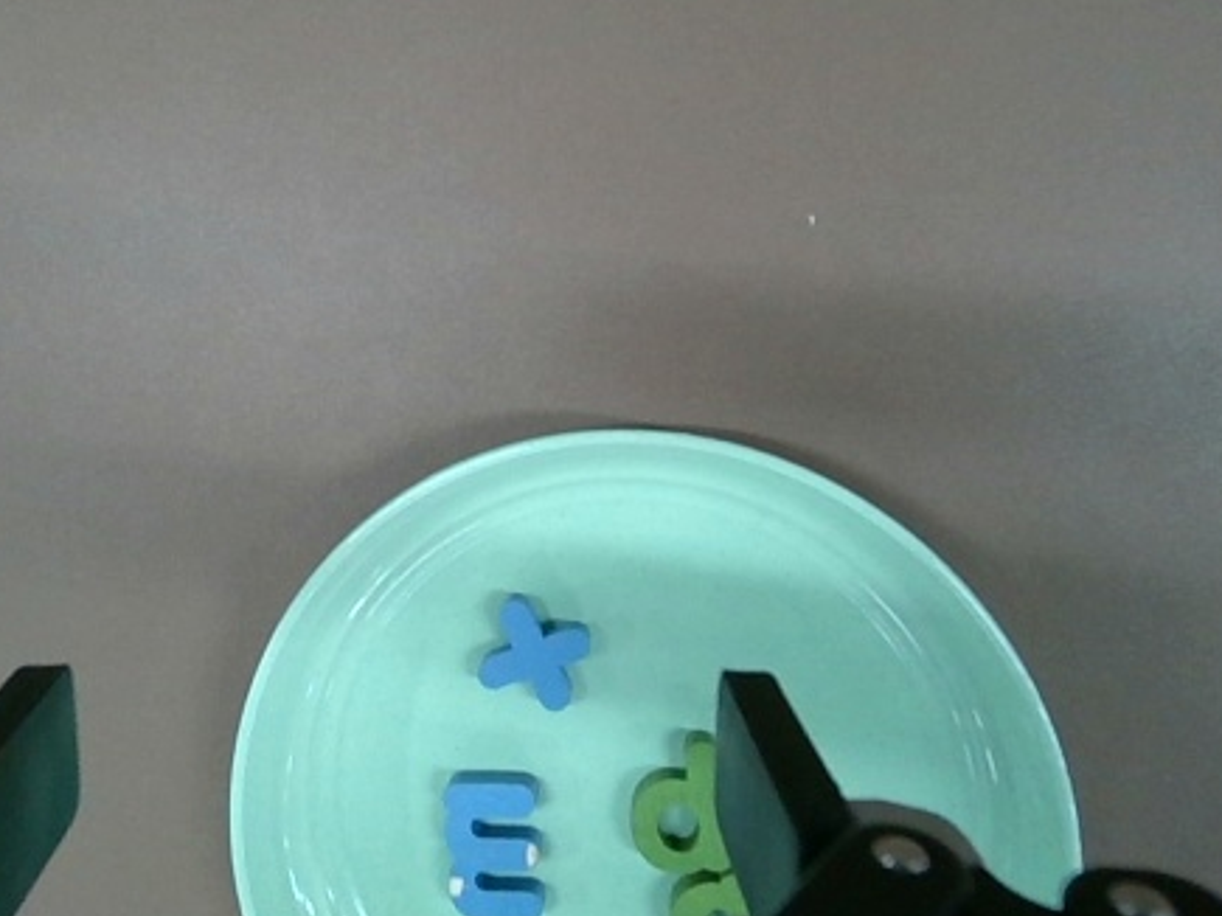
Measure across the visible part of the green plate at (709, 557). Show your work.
Actual size ≈ 18.9 cm
Opposite edges: (231, 783), (999, 629)
Size in pixels = √((999 − 231)² + (783 − 629)²) = 783 px
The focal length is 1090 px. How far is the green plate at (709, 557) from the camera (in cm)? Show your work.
Depth = focal length × actual size ÷ size in pixels = 1090 × 18.9 ÷ 783 = 26.3 cm
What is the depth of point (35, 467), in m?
0.313
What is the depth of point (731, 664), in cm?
27.7
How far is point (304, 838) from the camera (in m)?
0.283
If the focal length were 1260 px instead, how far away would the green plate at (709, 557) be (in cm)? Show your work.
Depth = focal length × actual size ÷ size in pixels = 1260 × 18.9 ÷ 783 = 30.4 cm
